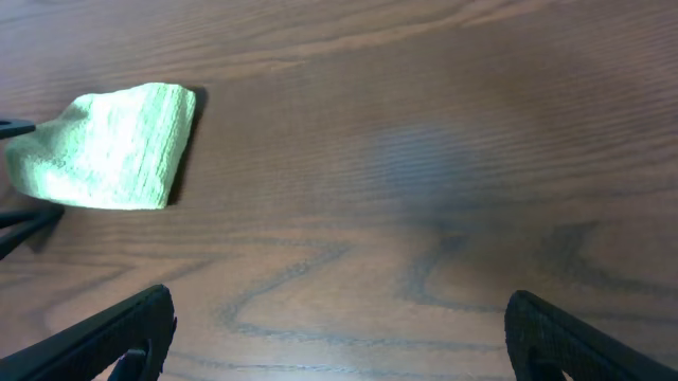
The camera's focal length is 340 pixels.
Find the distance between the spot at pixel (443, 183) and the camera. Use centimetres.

24.9cm.

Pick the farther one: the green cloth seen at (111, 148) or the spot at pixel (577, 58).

The green cloth seen at (111, 148).

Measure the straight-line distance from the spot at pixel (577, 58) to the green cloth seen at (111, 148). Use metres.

0.387m.

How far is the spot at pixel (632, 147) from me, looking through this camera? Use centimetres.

22.4cm.

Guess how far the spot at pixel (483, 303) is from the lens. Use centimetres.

21.5cm.

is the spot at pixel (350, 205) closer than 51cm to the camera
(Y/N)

Y.

